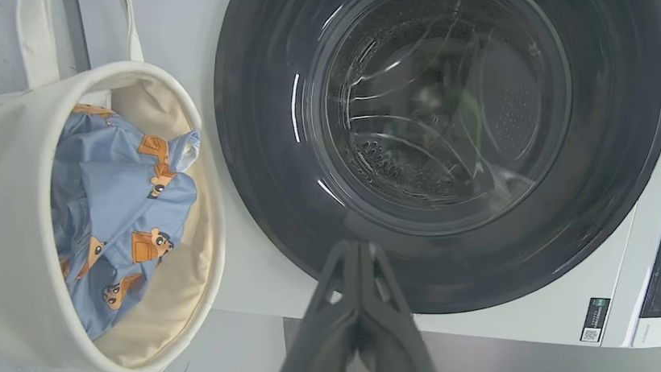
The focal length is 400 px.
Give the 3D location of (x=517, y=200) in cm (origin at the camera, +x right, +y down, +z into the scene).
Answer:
(22.7, 1.9, 46.0)

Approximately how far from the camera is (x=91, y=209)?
350mm

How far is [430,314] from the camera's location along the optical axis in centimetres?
53.3

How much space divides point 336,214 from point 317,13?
241mm

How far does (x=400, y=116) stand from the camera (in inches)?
20.17

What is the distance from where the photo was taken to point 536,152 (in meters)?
0.450

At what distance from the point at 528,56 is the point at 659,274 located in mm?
318

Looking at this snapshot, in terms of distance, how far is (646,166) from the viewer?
1.269 ft

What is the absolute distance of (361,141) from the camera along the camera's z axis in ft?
1.732

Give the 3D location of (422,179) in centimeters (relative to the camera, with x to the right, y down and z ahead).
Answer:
(12.1, -0.7, 50.9)

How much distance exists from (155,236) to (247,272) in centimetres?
19.7

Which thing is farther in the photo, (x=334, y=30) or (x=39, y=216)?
(x=334, y=30)

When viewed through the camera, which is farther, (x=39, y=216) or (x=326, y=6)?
(x=326, y=6)

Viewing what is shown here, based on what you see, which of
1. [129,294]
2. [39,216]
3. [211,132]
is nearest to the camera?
[39,216]

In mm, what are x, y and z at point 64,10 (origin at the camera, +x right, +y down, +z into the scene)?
(-347, -230, 555)

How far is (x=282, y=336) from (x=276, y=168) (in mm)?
1119

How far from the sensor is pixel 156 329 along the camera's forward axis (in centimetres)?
46.7

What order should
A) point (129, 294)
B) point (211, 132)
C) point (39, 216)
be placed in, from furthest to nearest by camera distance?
point (211, 132), point (129, 294), point (39, 216)

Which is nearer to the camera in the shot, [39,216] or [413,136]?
[39,216]

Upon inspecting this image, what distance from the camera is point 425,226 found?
49.9 cm

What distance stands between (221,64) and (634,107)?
452 millimetres

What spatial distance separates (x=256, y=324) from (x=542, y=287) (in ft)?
3.193

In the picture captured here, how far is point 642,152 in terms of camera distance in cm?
38.6
